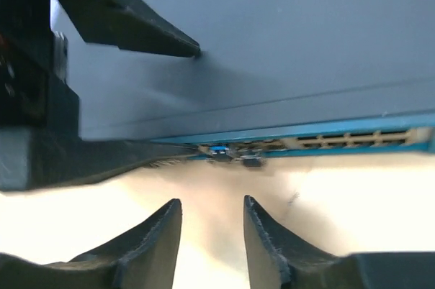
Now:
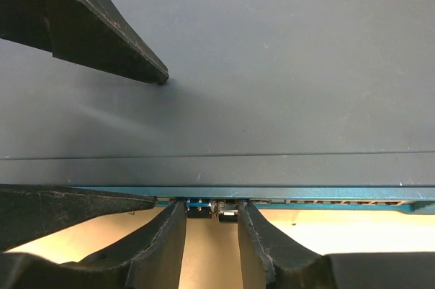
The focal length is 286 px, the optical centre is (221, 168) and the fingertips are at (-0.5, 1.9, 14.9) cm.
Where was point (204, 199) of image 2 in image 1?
[224, 142]
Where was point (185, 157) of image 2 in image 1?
[210, 111]
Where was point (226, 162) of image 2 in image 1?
[239, 111]
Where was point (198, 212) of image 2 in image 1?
[222, 154]
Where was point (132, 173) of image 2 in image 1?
[170, 128]
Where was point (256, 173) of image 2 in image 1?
[261, 117]
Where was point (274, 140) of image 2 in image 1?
[276, 89]
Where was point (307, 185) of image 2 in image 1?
[303, 122]
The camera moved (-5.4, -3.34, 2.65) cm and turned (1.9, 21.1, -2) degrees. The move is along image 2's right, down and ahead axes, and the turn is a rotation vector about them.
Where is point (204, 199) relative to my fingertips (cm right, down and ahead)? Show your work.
Match in image 1: (224, 142)
Lens distortion: small
Without the rotation = (224, 142) rotated by (-1.9, -21.1, 2) degrees = (115, 148)
Disparity in x = 115 - 204 = -89 px
Pixels from centre = 115 - 221 = -106 px
Depth = (focal length * move right - pixels from centre * move ahead) / disparity = (286 * (-5.4) - (-106) * 2.65) / (-89) = (-1544.4 - (-280.9)) / (-89) = -1263.5 / (-89) = 14.2 cm
Right of the camera = (x - centre x) * depth / focal length = (204 - 221) * 14.2 / 286 = -0.8 cm
Down from the camera = (y - centre y) * depth / focal length = (199 - 168) * 14.2 / 286 = 1.5 cm
From the fingertips = (right, down, depth) - fingertips = (-0.8, 1.5, 14.2) - (-0.5, 1.9, 14.9) = (-0.3, -0.4, -0.7) cm
Between the fingers? yes
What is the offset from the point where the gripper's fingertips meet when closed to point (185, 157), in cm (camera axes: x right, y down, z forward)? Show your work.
Match in image 1: (210, 111)
Lens distortion: small
Without the rotation = (210, 111) rotated by (-1.9, -21.1, 2) degrees = (100, 114)
Disparity in x = 100 - 185 = -85 px
Pixels from centre = 100 - 221 = -121 px
Depth = (focal length * move right - pixels from centre * move ahead) / disparity = (286 * (-5.4) - (-121) * 2.65) / (-85) = (-1544.4 - (-320.65)) / (-85) = -1223.75 / (-85) = 14.4 cm
Right of the camera = (x - centre x) * depth / focal length = (185 - 221) * 14.4 / 286 = -1.8 cm
Down from the camera = (y - centre y) * depth / focal length = (157 - 168) * 14.4 / 286 = -0.6 cm
From the fingertips = (right, down, depth) - fingertips = (-1.8, -0.6, 14.4) - (-0.5, 1.9, 14.9) = (-1.3, -2.5, -0.5) cm
Between the fingers? no
